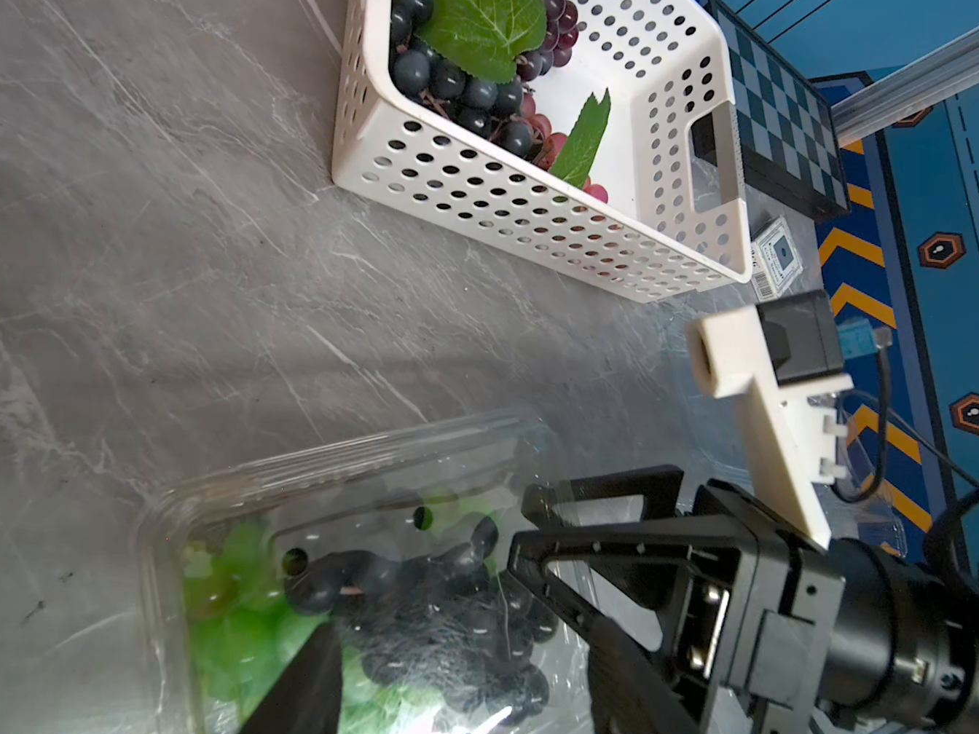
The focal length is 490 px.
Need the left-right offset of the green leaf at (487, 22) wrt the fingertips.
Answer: Looks like 1.0 centimeters to the right.
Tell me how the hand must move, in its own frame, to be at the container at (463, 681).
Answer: About 0.3 centimeters to the left, 11.7 centimeters down and 6.8 centimeters forward.
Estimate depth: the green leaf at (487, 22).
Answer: Approximately 25.9 centimeters.
